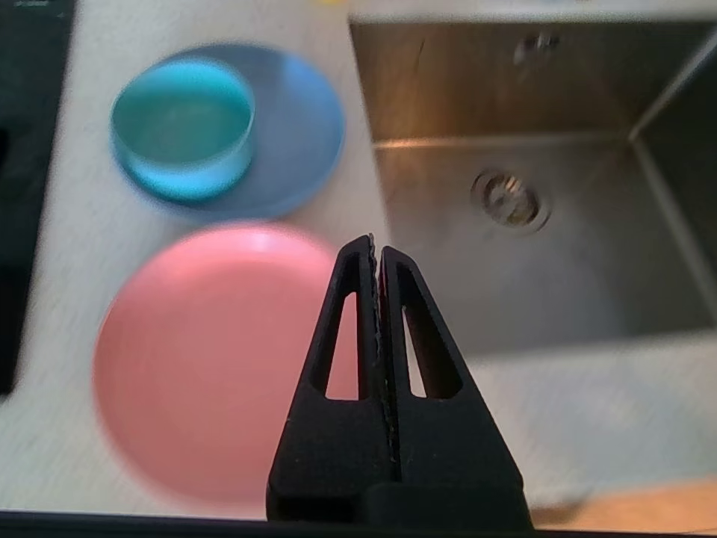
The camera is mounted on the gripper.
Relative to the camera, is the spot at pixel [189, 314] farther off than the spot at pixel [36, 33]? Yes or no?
No
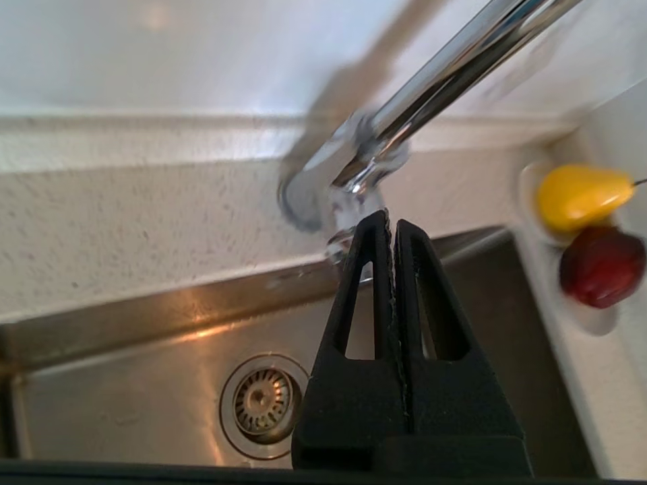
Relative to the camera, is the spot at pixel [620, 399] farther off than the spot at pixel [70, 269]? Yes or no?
Yes
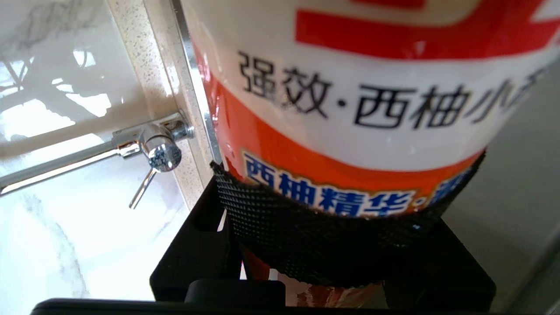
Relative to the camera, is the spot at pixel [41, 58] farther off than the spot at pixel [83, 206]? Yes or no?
No
